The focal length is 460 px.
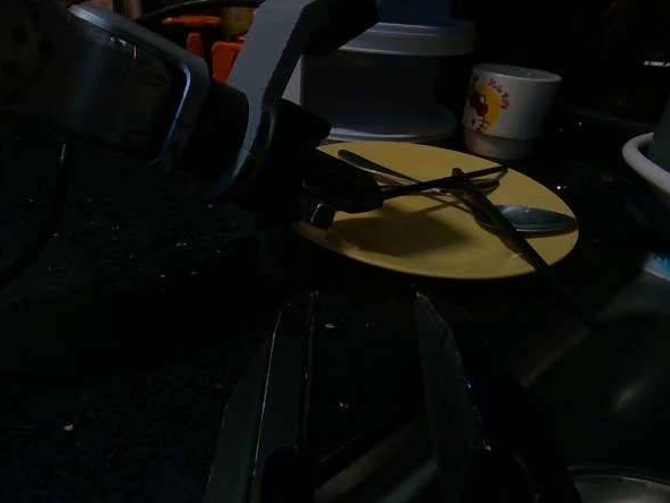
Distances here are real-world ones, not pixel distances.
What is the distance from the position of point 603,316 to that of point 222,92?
25.6 centimetres

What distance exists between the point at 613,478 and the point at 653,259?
0.194m

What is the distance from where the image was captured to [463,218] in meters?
0.332

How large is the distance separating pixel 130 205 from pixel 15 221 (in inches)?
2.77

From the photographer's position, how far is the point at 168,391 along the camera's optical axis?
0.620ft

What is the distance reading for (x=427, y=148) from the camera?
0.417 m

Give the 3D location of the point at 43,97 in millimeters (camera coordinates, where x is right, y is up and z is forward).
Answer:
(-105, 55, 162)

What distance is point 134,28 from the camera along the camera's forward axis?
181mm

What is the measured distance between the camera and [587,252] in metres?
0.323

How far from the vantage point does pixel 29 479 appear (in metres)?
0.153

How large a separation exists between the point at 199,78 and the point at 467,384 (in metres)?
0.170

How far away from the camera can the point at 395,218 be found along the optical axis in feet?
1.064

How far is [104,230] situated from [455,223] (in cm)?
23.5

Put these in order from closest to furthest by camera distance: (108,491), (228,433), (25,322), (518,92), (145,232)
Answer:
(228,433)
(108,491)
(25,322)
(145,232)
(518,92)

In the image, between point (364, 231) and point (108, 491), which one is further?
point (364, 231)

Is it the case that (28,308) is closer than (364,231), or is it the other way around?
(28,308)

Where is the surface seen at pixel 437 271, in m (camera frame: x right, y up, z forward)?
(0.051, -0.009, 0.233)

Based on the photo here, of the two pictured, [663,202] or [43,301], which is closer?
[43,301]

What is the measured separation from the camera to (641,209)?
1.173 ft

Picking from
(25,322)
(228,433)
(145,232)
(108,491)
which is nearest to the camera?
(228,433)

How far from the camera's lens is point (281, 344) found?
8.3cm

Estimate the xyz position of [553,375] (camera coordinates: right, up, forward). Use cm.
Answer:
(11.4, -6.4, 24.2)

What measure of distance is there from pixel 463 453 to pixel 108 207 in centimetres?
31.5
